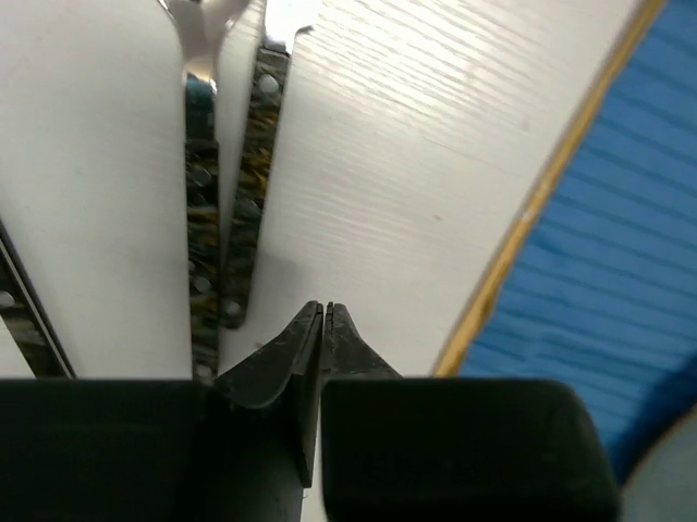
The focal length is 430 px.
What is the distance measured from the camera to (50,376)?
0.18 m

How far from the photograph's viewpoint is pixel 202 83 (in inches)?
5.90

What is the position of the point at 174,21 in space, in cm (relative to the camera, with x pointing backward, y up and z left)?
(-14.5, 8.4, 5.7)

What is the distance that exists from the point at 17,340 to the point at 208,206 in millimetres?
101

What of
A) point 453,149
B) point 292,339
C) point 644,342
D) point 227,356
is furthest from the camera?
point 644,342

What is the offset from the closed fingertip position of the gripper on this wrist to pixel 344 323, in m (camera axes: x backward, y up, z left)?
(0.030, 0.000, -0.007)

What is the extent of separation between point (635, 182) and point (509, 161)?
6.3 cm

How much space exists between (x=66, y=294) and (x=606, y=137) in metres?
0.24

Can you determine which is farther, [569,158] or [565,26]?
[569,158]

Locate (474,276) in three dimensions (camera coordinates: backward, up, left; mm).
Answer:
(-204, -6, -64)

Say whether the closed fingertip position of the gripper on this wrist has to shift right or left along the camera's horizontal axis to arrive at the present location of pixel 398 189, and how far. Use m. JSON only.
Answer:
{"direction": "right", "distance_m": 0.030}

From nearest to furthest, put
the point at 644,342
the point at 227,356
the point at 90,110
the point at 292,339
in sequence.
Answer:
the point at 292,339, the point at 90,110, the point at 227,356, the point at 644,342

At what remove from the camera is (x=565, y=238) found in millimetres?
199

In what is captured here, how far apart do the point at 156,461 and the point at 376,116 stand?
157 millimetres

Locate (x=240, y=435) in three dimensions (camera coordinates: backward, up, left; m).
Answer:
(-0.045, -0.018, 0.011)

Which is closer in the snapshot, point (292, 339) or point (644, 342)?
point (292, 339)

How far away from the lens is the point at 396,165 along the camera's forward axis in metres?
0.18

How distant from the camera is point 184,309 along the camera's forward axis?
0.624ft

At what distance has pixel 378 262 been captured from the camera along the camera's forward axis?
194mm

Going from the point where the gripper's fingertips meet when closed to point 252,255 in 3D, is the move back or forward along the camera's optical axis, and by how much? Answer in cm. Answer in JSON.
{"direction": "forward", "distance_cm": 2.7}

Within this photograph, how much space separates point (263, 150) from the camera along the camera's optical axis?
0.523 feet

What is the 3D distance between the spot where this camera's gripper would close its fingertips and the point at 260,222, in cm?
4.8

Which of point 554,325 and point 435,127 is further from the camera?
point 554,325

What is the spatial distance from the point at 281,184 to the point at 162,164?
0.151 ft

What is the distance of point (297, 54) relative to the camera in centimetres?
15.4

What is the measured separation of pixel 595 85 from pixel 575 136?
0.02 metres

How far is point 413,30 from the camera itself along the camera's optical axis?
0.513ft
